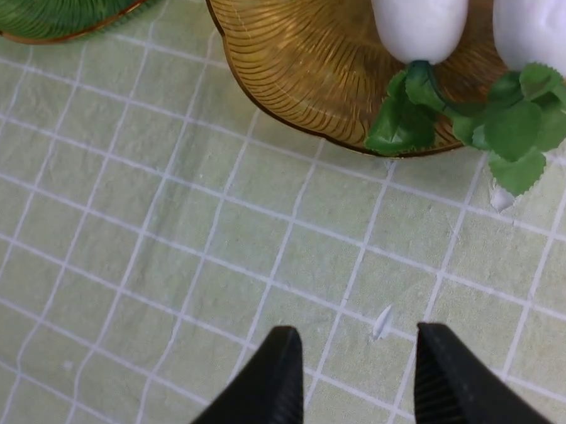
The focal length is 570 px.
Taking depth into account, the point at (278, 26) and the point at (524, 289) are 22.5 cm apart.
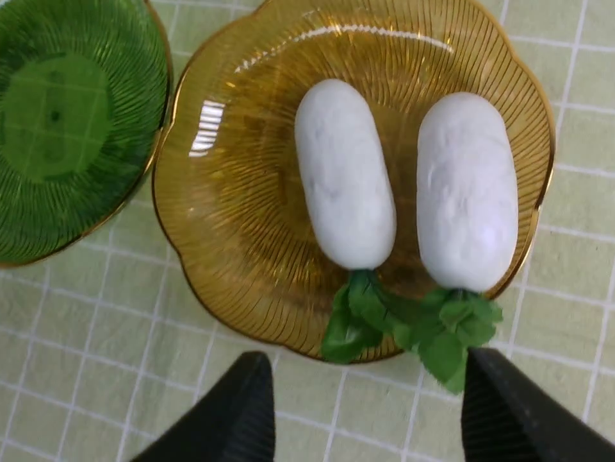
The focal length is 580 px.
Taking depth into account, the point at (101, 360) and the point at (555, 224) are 32.9 cm apart.
